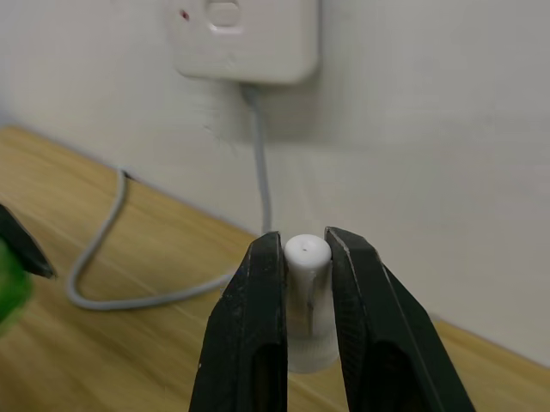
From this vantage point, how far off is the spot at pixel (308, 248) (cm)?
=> Depth: 9.0 cm.
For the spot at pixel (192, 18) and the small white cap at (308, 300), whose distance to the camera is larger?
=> The more distant is the spot at pixel (192, 18).
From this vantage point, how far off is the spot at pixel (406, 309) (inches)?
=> I'd estimate 2.6 in.
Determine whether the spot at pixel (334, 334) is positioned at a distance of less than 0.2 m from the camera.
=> Yes
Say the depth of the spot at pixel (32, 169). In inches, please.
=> 17.8 in from the camera.
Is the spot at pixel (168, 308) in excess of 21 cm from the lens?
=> Yes
